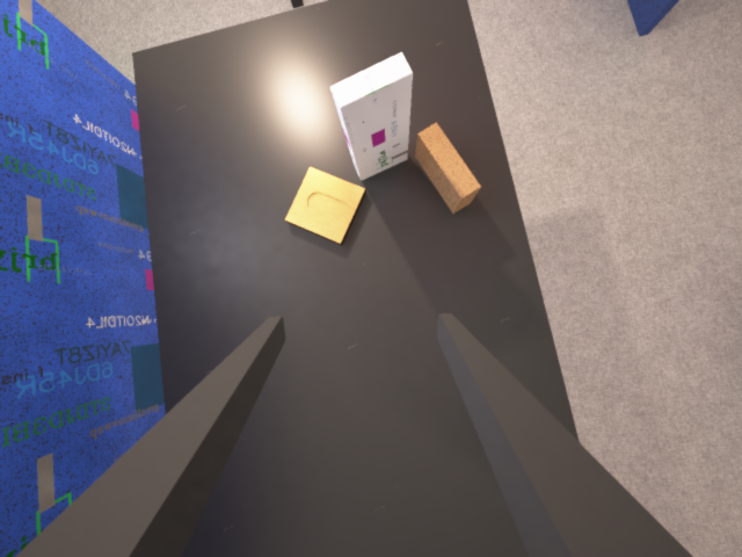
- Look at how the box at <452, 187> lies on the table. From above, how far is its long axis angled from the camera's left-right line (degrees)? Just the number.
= 59
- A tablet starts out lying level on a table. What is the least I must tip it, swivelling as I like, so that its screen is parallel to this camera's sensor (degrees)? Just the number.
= 8
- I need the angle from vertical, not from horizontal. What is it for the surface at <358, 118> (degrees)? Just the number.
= 0
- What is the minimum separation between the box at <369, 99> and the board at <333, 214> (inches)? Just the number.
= 0.6
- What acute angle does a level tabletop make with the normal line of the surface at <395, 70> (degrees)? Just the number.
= 90
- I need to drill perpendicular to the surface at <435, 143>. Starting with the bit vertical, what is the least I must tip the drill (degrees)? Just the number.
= 0
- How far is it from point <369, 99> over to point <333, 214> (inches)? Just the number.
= 7.7
